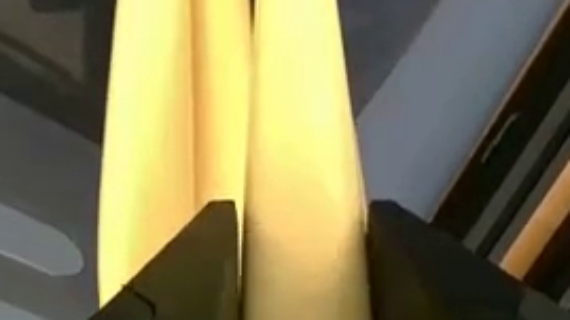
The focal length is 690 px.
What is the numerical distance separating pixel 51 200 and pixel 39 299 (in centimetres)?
3.6

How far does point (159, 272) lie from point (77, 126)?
133 mm

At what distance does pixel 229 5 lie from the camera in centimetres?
13.2

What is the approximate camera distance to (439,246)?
0.09 m

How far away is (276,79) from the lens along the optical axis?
10.7cm

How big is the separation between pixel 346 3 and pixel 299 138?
119 millimetres

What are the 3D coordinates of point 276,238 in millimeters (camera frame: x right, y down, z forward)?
(-1, 11, 99)

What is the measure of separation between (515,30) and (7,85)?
165 mm

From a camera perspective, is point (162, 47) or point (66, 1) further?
point (66, 1)

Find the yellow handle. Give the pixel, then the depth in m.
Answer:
[304,227], 0.099 m

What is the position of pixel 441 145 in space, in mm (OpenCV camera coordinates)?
(54, -5, 244)

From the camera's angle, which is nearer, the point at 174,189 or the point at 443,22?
the point at 174,189

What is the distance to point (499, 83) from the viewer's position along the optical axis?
0.24m

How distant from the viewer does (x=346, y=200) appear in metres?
0.10

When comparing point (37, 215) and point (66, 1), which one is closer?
point (66, 1)

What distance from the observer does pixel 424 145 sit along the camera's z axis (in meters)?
0.24

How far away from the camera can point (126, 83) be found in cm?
12.2

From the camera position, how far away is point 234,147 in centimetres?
12.7
